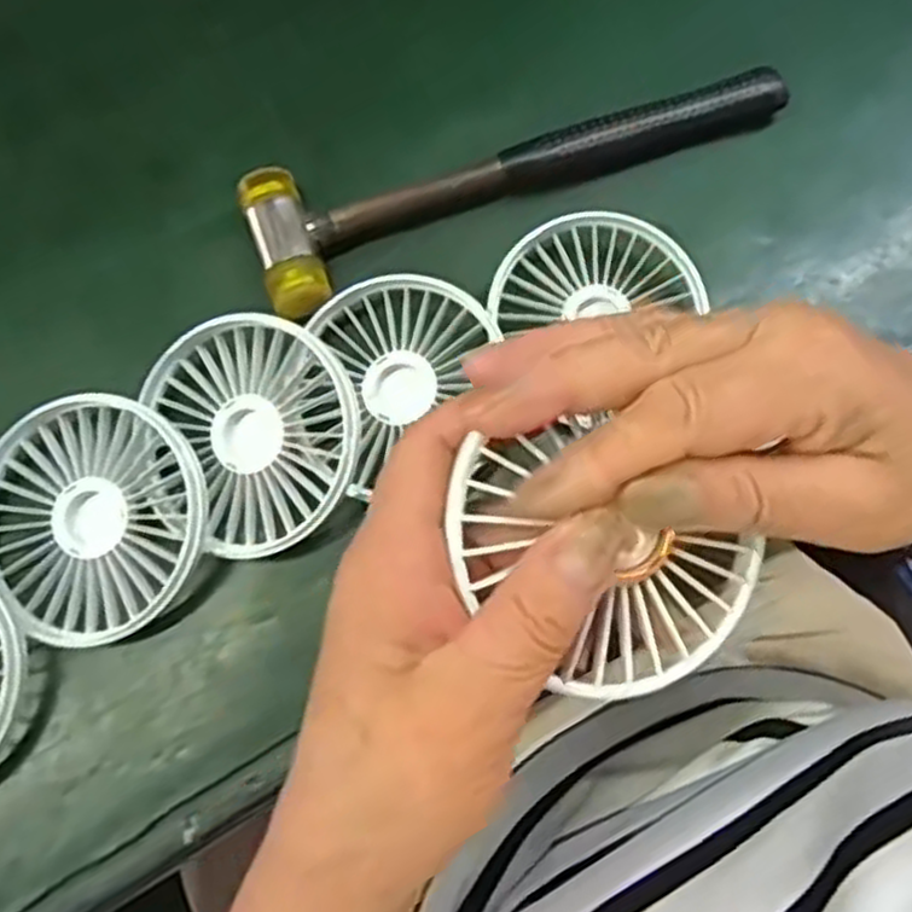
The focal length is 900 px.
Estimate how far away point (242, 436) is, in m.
0.330
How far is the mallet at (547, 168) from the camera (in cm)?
40.0
